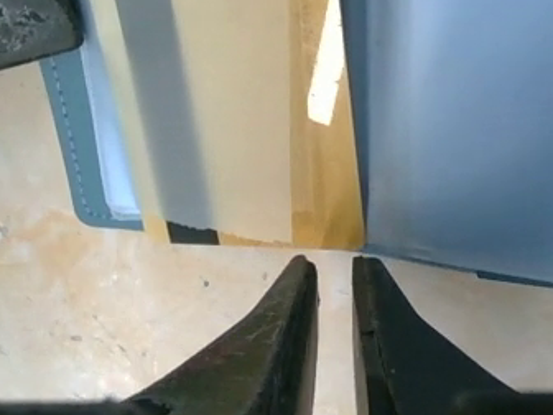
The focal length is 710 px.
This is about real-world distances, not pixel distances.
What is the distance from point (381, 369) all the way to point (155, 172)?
0.288ft

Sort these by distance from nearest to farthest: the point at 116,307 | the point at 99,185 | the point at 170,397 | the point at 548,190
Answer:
the point at 170,397 → the point at 548,190 → the point at 99,185 → the point at 116,307

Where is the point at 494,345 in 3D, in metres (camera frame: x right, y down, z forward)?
(0.049, 0.031, 0.157)

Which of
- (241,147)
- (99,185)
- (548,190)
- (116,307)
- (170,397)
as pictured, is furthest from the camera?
(116,307)

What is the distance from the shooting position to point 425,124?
134 millimetres

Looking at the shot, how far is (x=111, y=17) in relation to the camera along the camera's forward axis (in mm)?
149

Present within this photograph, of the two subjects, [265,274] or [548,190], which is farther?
[265,274]

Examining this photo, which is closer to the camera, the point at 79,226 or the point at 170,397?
the point at 170,397

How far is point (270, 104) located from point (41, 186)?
79mm

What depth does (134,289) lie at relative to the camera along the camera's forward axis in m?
0.192

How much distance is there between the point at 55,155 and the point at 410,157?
0.313ft

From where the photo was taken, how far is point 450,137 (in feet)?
0.436

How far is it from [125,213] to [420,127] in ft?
0.247

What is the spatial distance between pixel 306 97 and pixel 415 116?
2.2 cm

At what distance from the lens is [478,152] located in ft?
0.432

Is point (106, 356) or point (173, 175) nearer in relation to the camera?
point (173, 175)

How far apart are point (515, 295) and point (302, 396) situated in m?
0.066

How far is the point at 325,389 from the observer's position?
0.180m

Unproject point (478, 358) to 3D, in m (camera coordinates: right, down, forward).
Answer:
(0.046, 0.034, 0.160)

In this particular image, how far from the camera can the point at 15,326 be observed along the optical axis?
0.703 ft

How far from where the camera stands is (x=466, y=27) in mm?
124

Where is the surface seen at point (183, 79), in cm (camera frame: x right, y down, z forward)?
(-1.9, -2.6, 14.9)

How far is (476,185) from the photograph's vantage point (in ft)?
0.440
